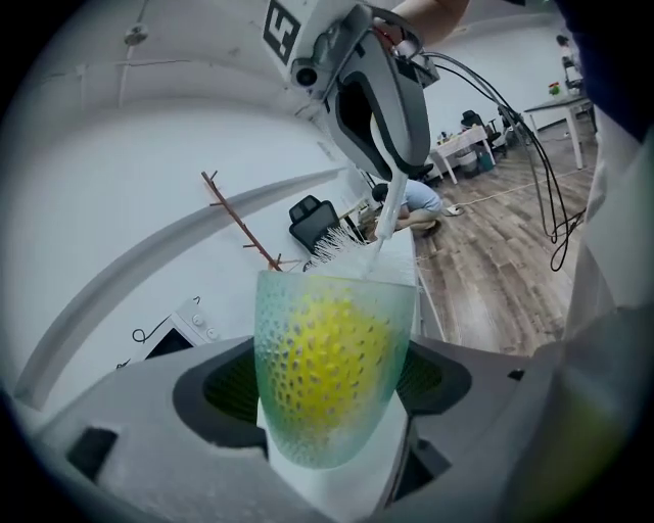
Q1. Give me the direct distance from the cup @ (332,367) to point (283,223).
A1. About 168.7 cm, straight-line.

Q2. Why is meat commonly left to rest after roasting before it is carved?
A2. Resting helps the meat retain more of its juices when it is carved.

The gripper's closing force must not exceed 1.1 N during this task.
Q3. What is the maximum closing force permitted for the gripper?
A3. The maximum permitted closing force is 1.1 N.

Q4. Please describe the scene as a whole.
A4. In the foreground, a grey gripper holds a translucent, pale green cup with yellow visible through it, and another gripper above holds a brush with white bristles. Behind them is a white-walled room with a dark chair, a thin brown branch-like object and several black cables. Further back, a person is crouching near the floor, and there are white tables on a wood-look floor.

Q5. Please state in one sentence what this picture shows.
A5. A gripper holds a translucent, pale green cup with yellow visible through it, while a second gripper holds a white-bristled brush above the cup.

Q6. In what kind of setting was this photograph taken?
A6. A white-walled indoor room with a wood-look floor.

